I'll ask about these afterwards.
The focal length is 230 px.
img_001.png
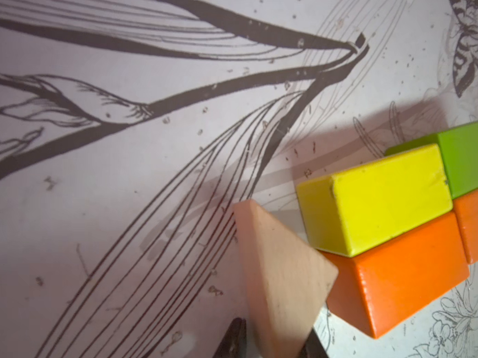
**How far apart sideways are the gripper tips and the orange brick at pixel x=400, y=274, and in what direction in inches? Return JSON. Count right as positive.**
{"right_in": 2.0}

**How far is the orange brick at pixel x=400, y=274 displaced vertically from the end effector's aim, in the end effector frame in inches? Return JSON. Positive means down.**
{"down_in": -0.9}

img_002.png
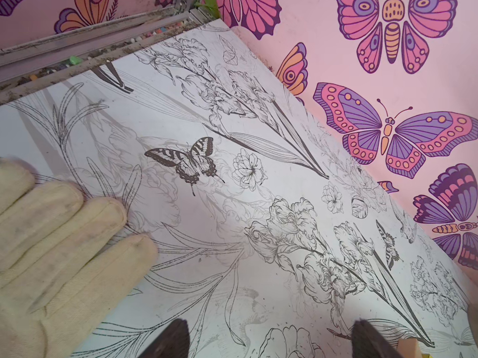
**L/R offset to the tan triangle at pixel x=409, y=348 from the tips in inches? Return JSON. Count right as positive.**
{"right_in": 7.9}

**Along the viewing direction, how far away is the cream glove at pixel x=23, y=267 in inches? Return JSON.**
{"estimate_in": 6.1}

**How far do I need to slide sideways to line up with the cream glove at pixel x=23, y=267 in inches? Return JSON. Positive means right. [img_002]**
{"right_in": -6.6}

